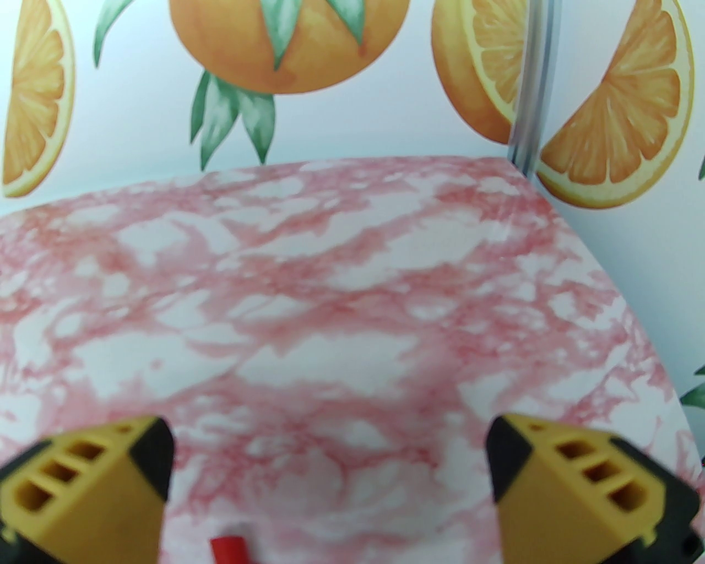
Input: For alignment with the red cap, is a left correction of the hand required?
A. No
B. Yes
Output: B. Yes
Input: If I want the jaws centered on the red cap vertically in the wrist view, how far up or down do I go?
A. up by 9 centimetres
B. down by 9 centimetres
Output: B. down by 9 centimetres
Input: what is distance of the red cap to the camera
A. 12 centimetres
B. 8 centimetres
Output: A. 12 centimetres
